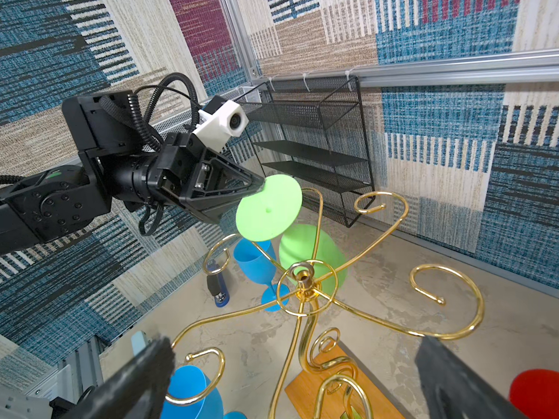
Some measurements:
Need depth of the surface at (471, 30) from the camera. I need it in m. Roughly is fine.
Approx. 0.36 m.
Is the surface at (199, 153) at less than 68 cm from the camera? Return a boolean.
True
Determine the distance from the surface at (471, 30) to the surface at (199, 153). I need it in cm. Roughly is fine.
Approx. 43 cm.
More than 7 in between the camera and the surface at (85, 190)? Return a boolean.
True
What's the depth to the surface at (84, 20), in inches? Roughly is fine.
Approx. 22 in.
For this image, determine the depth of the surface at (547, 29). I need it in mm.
Approx. 306 mm.
